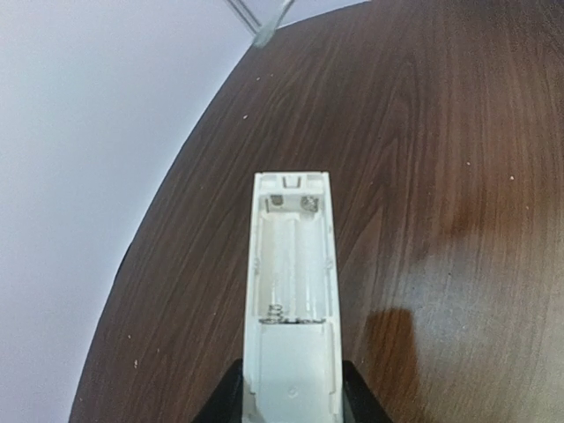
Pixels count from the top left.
Question: Give me the range from the camera to the remote control at [291, 282]. Report lengths in m.
Answer: 0.095

Question: Is the separation between the surface at [175, 307] and the camera under 0.46 m?
Answer: yes

Question: From where the camera is, is the surface at [232, 399] the more distant one compared to the surface at [543, 237]?
Answer: no

Question: Estimate the camera's range to the surface at [129, 264]. Report lengths in m.
Answer: 0.460

